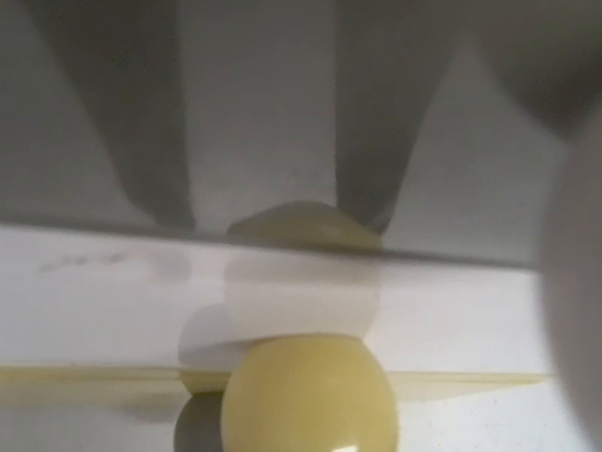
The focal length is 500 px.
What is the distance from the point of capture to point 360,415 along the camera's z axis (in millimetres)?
86

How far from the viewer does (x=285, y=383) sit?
0.284 ft

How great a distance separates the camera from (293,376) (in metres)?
0.087

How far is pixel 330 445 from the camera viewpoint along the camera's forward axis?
82mm

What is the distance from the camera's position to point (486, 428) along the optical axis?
0.753 ft

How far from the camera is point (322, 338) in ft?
0.311

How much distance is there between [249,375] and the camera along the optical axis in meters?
0.090

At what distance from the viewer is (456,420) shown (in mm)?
226

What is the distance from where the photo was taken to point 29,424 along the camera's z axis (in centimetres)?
16.3
